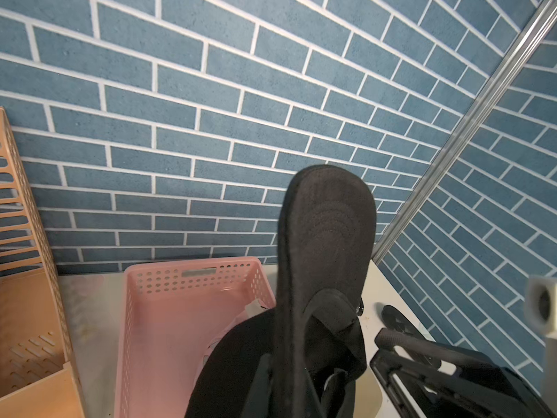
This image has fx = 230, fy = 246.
Operator: what is distance of the spot at pixel column 186, row 367 to the camera
In centimeters, please. Answer in a sentence.
Robot: The estimated depth of the spot at pixel column 186, row 367 from the camera is 38.0 centimetres.
Operator: How far from the camera would you say the spot at pixel column 201, row 57 is (centimeters)? Answer in a sentence.
Robot: In this image, the depth of the spot at pixel column 201, row 57 is roughly 34.5 centimetres.
Operator: Give me the range from the camera to the spot at pixel column 238, row 63. In centimeters, please. Answer in a sentence.
Robot: The z-distance from the camera to the spot at pixel column 238, row 63 is 36.4 centimetres.
